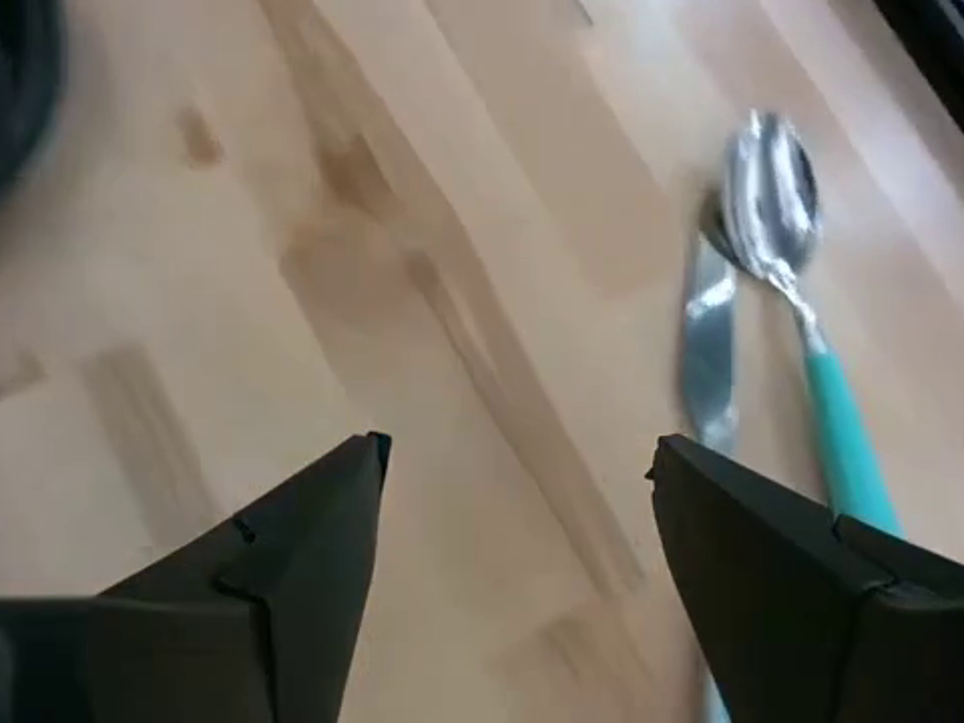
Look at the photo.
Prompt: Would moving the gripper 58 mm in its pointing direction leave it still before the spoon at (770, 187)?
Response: Yes

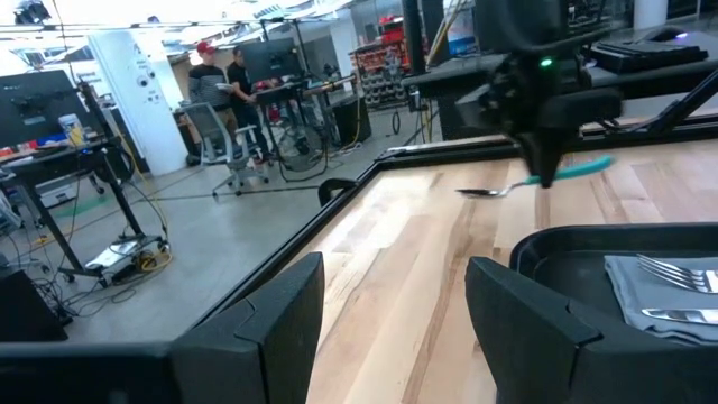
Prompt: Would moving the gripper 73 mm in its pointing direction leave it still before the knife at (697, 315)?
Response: Yes

